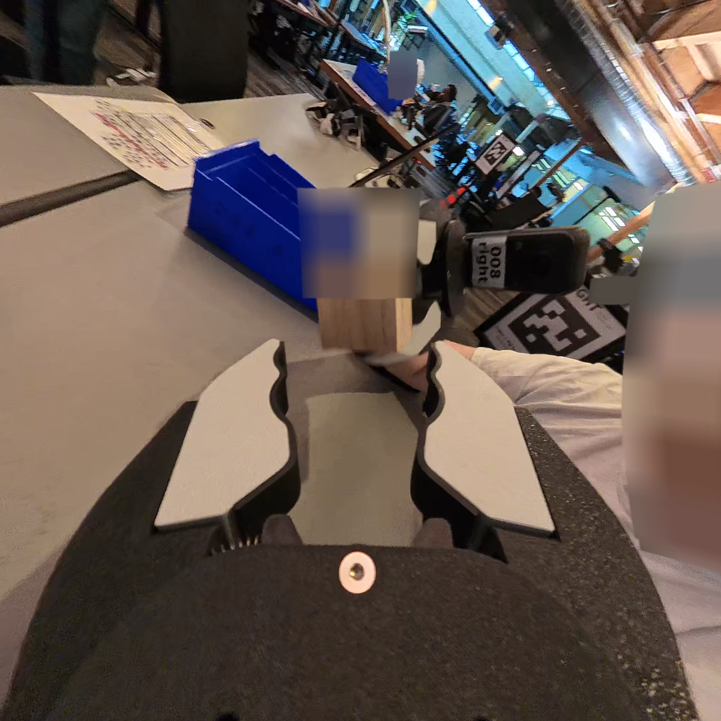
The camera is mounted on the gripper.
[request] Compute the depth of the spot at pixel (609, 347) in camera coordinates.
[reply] 70.7 centimeters
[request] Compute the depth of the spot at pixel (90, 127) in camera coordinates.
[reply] 45.5 centimeters
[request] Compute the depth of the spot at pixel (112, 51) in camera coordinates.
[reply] 194.9 centimeters
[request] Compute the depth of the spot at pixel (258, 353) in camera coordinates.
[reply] 11.3 centimeters
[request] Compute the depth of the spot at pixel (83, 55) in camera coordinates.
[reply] 98.6 centimeters
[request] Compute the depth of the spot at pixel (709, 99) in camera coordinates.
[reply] 416.5 centimeters
